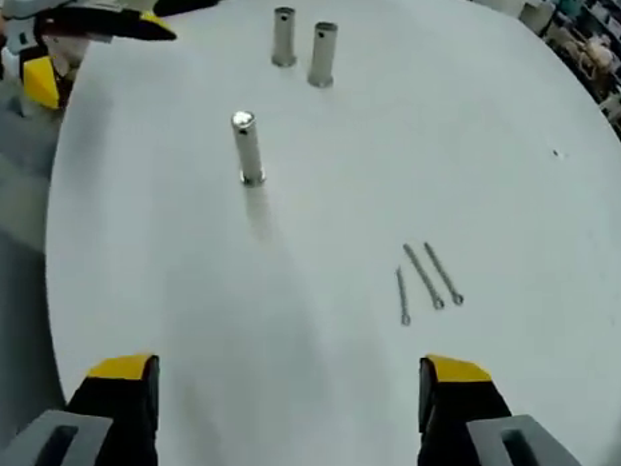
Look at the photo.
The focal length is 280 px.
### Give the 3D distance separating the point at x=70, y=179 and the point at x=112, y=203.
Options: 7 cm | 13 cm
7 cm

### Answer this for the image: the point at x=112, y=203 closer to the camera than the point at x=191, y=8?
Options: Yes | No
Yes

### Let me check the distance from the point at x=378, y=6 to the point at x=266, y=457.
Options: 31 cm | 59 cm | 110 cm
59 cm

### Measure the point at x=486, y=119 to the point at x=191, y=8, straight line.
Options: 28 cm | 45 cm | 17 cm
45 cm

